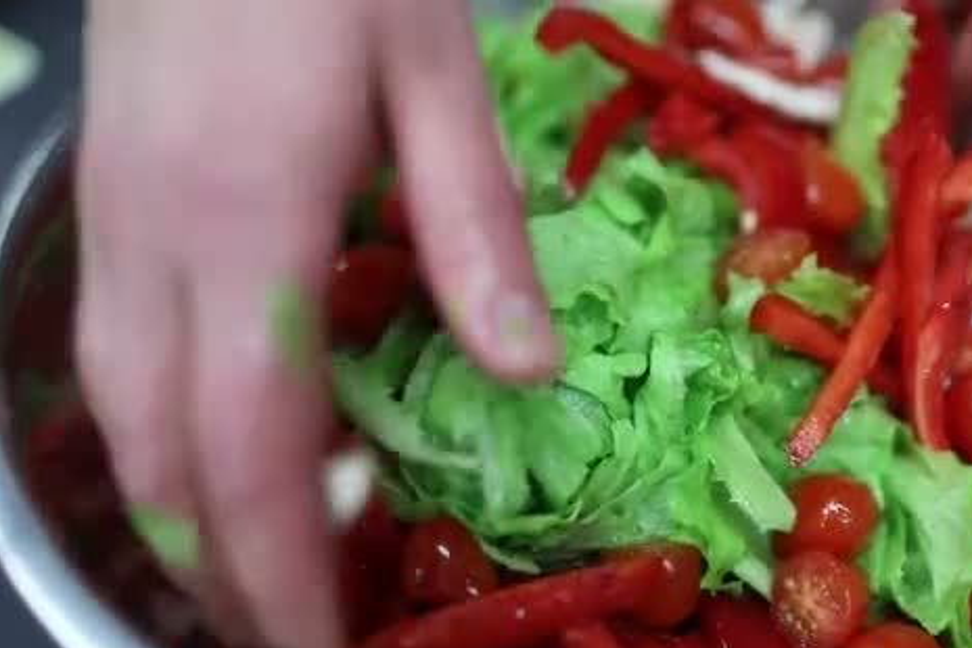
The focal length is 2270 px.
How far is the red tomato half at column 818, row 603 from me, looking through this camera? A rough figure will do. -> About 22in from the camera.
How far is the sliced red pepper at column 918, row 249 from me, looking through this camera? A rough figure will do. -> About 24in from the camera.
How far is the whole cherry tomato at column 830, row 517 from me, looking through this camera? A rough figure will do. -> About 22in from the camera.
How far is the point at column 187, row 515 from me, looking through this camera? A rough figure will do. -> About 17in from the camera.
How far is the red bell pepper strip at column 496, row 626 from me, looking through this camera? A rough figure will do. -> About 21in from the camera.
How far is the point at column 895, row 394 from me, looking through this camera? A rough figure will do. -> About 24in from the camera.
